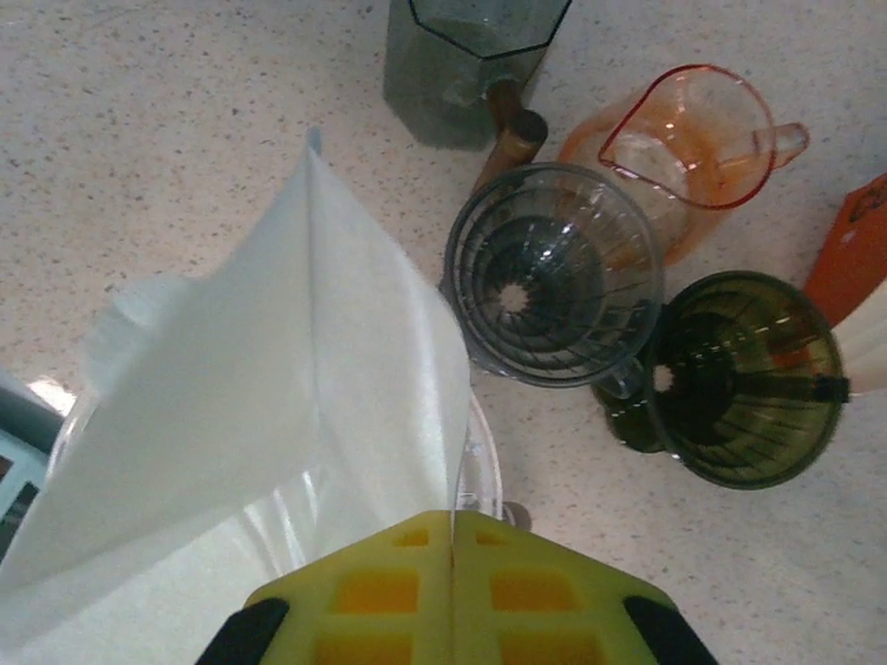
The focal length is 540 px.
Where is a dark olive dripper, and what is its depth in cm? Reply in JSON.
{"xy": [735, 381], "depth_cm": 31.3}
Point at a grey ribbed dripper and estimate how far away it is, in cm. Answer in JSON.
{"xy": [555, 270], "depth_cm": 30.7}
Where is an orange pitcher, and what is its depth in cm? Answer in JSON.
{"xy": [693, 139], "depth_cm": 33.4}
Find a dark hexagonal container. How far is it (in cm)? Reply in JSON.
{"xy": [464, 57], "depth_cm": 24.4}
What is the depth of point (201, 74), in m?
0.32
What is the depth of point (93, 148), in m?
0.31
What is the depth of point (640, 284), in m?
0.27
